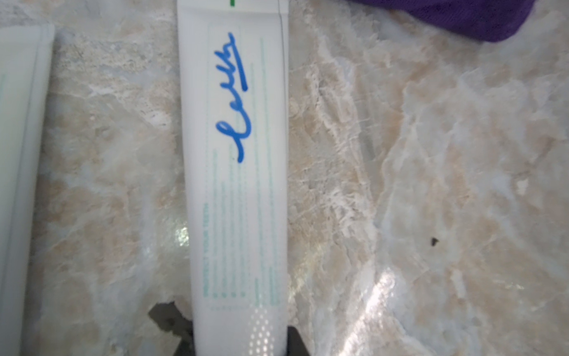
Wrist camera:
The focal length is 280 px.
Prompt: Is the white toothpaste tube located at (238, 186) at a shallower depth than the spot at (417, 300)? Yes or no?
Response: Yes.

Prompt: I want to know how far the spot at (203, 123) is from the camera. (in mm) Digits only.
Response: 104

Prompt: Which is the closer of the two, the spot at (392, 147) or the spot at (152, 206)?
Response: spot at (152, 206)

Prompt: Estimate the distance between the camera and the spot at (151, 175). (in mm) Digits only.
Response: 102

Prompt: What's the camera depth reading for the spot at (90, 226) in mm? Digits only.
Response: 94

Prompt: Under 40 mm from the camera, the spot at (143, 127)? Yes or no?
Response: No.

